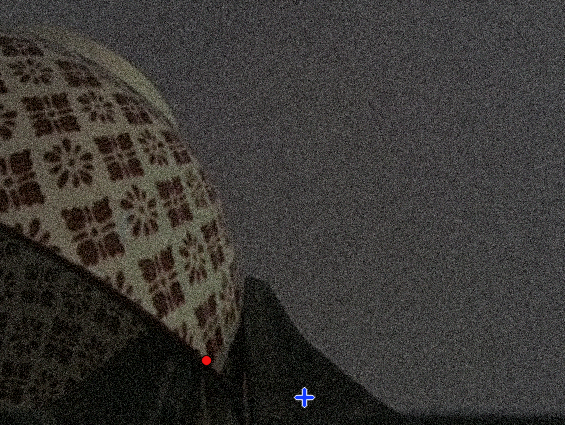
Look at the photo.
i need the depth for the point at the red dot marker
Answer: About 10.0 cm.
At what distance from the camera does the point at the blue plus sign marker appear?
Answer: Its depth is about 8.3 cm.
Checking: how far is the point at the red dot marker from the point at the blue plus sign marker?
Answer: Estimated: 2.2 cm.
